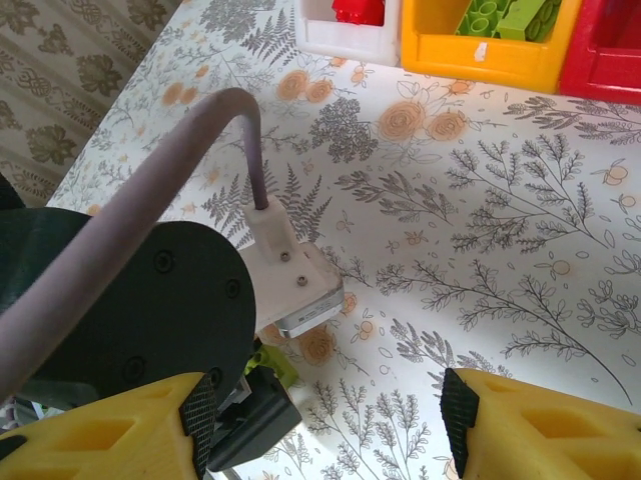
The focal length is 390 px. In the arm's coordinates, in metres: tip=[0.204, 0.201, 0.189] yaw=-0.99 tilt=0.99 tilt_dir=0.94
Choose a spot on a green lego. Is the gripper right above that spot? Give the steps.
Green lego: pixel (268, 358)
Going straight down, the gripper lands at: (466, 412)
Error right in the picture ~ -0.131 m
Error up in the picture ~ 0.041 m
Picture right, in the arm's axes = (cos(yaw), sin(yaw)) = (cos(-0.99), sin(-0.99)) = (0.549, -0.836)
Picture up, in the arm's axes = (-sin(yaw), cos(yaw)) = (0.836, 0.549)
Move = error right * picture right + error up * picture up = -0.131 * (0.549, -0.836) + 0.041 * (0.836, 0.549) = (-0.038, 0.132) m
Target = tip + move = (0.204, 0.201) + (-0.038, 0.132) = (0.166, 0.333) m
Length of the move = sqrt((-0.038)**2 + 0.132**2) = 0.137 m
Lined up (within 0.02 m)? 0.137 >= 0.02, so no
